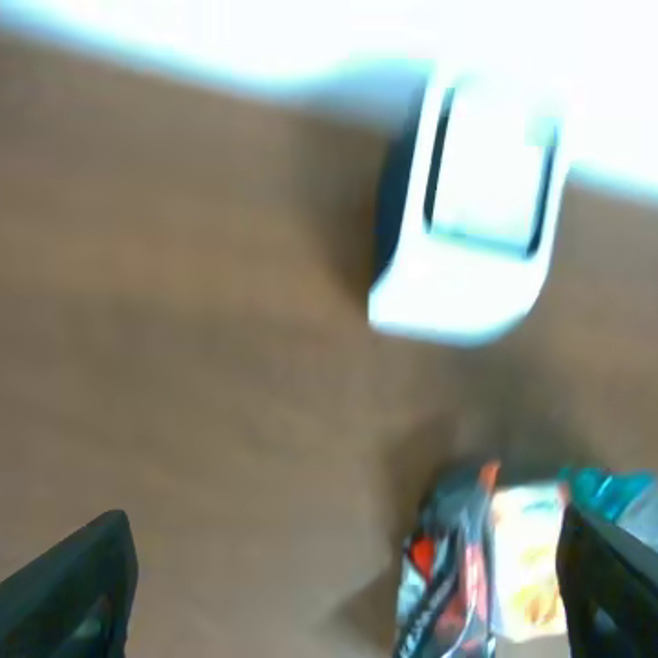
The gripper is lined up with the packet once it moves 4.8 cm to the right and 17.0 cm down.
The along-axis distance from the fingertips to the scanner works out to 24.1 cm.
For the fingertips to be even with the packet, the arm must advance 14.8 cm.
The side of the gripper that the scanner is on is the right.
